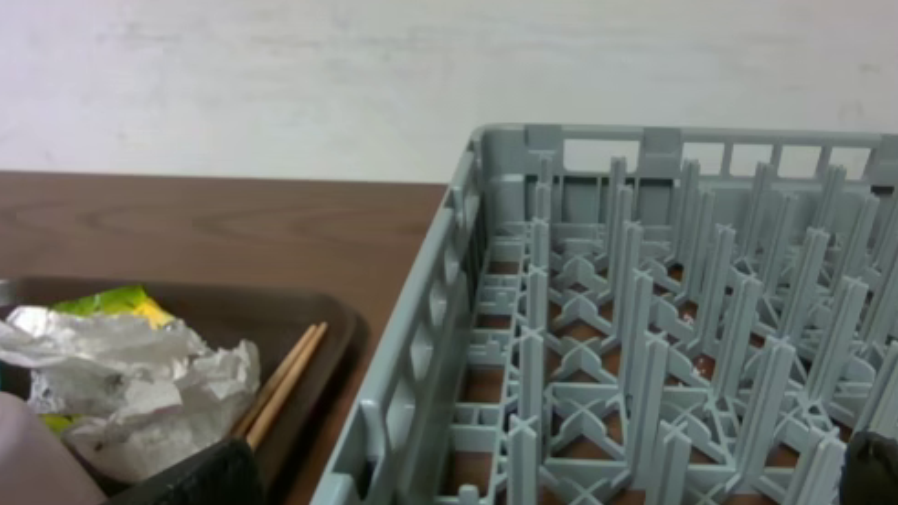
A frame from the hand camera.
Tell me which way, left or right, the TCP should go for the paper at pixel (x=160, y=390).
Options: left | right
left
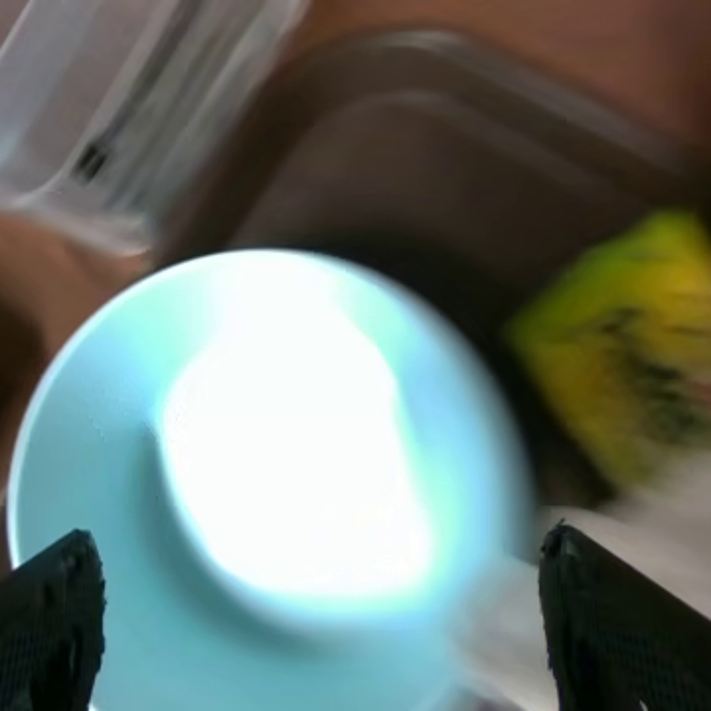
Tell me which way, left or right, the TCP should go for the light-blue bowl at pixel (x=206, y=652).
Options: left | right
left
